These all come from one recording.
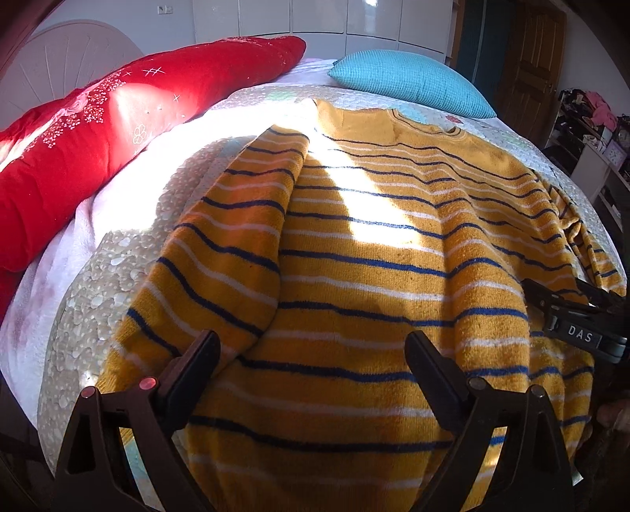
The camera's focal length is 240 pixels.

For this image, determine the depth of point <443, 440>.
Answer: Around 8.5 cm
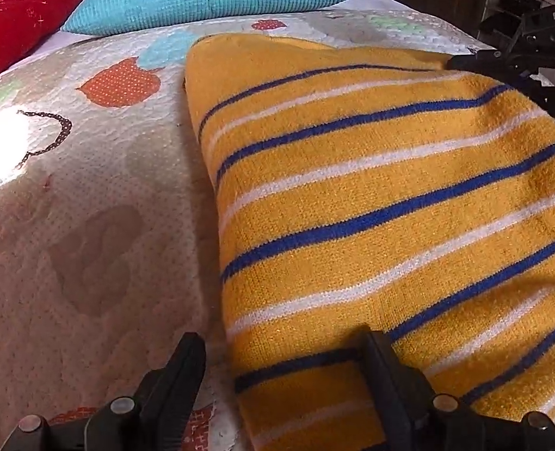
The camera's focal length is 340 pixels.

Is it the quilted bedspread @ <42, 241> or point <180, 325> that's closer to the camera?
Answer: Point <180, 325>
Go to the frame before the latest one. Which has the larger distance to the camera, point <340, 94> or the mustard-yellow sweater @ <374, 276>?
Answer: Point <340, 94>
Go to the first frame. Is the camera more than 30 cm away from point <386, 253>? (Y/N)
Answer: N
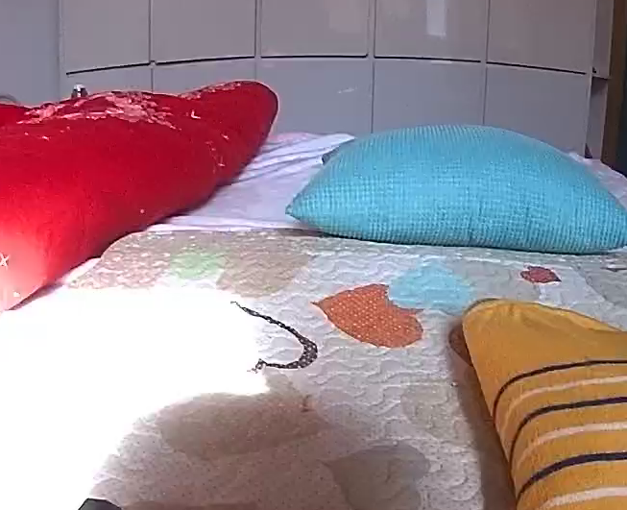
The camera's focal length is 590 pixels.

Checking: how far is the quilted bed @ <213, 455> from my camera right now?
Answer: Around 36.3 cm
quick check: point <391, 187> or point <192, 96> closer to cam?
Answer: Point <391, 187>
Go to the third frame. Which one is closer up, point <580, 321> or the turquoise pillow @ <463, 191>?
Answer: Point <580, 321>
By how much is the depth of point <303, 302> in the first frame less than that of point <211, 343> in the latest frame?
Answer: 35.7 cm
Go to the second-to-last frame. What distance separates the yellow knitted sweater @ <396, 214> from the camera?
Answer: Around 11.2 cm
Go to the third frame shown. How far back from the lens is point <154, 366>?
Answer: Around 46.7 cm
